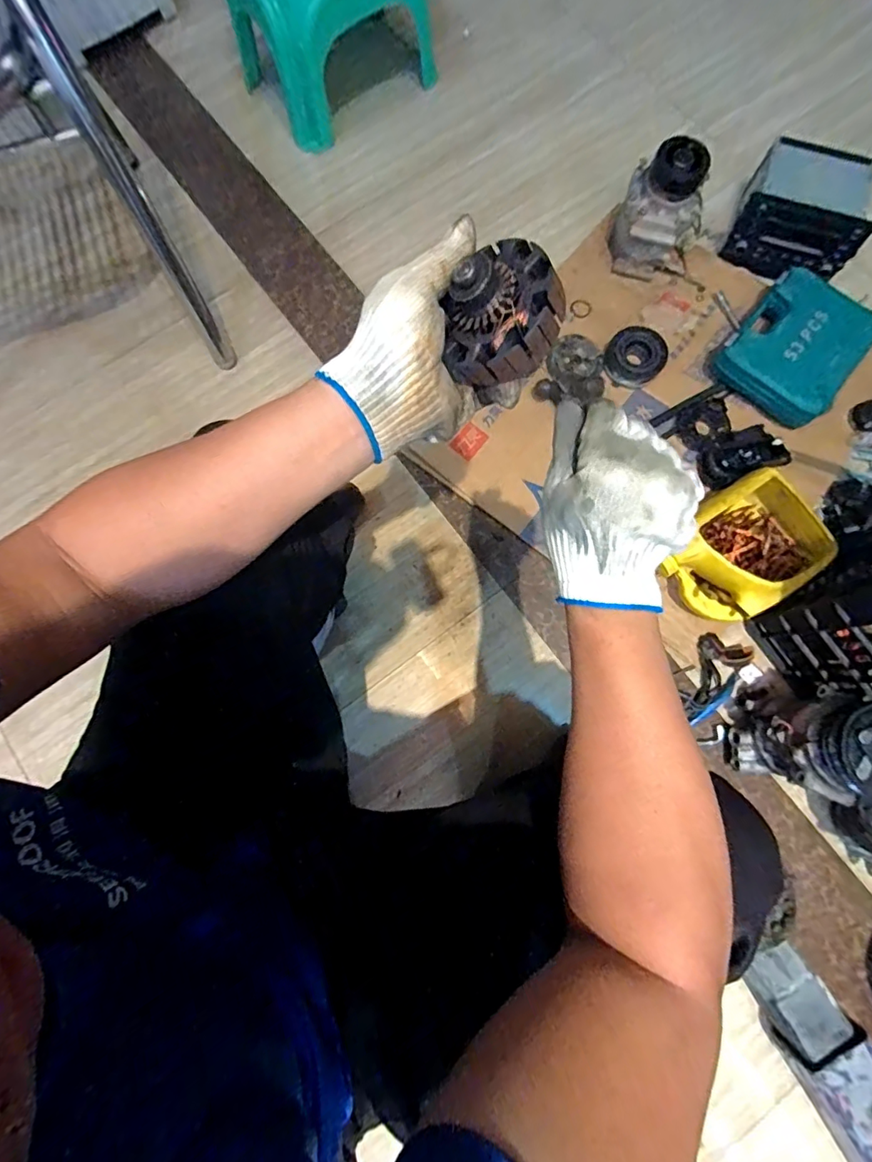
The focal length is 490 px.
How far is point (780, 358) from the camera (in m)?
0.842
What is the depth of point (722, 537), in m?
0.722
